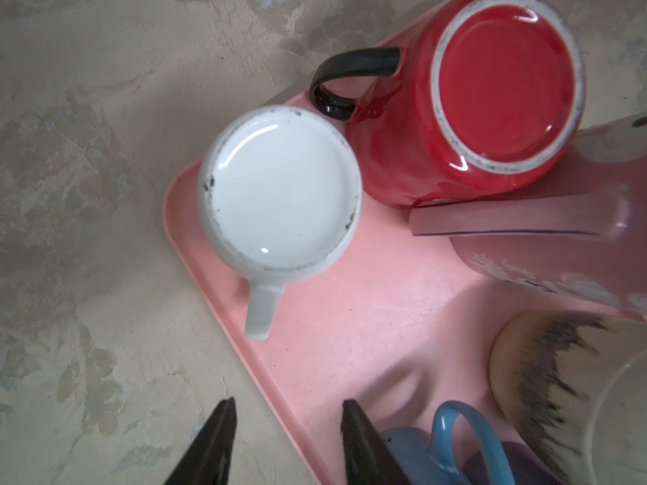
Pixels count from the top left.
Prompt: dist the spot at x=19, y=348 to the white mug at x=279, y=189 (centimetres)? Tell me briefly.
Response: roughly 22.4 centimetres

Prompt: distance from camera to the white mug at x=279, y=189 (centimetres)? Tell me briefly.
Response: 8.9 centimetres from the camera.

Prompt: Pick the nearer of the spot at x=32, y=249 and the spot at x=570, y=221. Tell me briefly.
Response: Looks like the spot at x=570, y=221.

Prompt: What distance is the spot at x=275, y=93 from the camera at (centimetres)? Answer in a sentence.
Response: That's 18.8 centimetres.

Prompt: the depth at the spot at x=19, y=348 (centimetres)? Tell me briefly.
Response: About 16.2 centimetres from the camera.

Prompt: Camera-to-spot at x=429, y=325 range (centimetres)? Tell me briefly.
Response: Looks like 21.9 centimetres.

